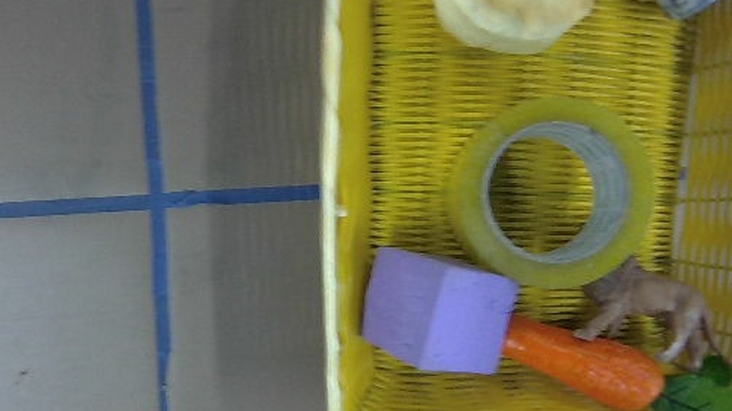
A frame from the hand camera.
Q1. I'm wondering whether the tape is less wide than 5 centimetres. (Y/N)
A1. N.

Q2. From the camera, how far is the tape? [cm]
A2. About 38.9 centimetres.

